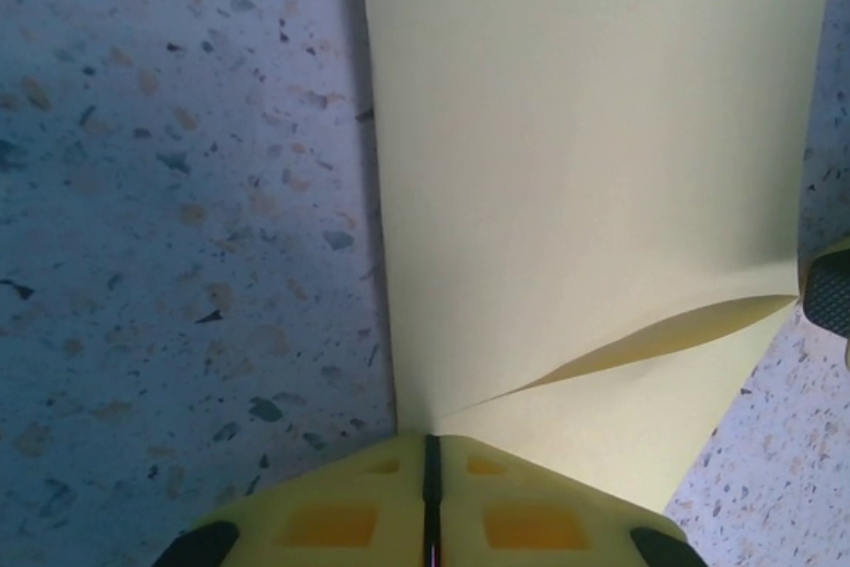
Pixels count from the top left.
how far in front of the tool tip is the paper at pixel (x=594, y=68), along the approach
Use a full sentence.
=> To be level with the paper at pixel (x=594, y=68), the gripper must still advance 30mm.
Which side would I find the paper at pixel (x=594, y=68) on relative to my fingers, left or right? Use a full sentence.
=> Horizontally, the paper at pixel (x=594, y=68) is offset from the gripper to the right.
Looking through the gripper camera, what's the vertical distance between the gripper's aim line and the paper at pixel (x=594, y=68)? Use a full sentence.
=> The up/down move of the end effector in its own frame that lines it up with the paper at pixel (x=594, y=68) is 57mm up.
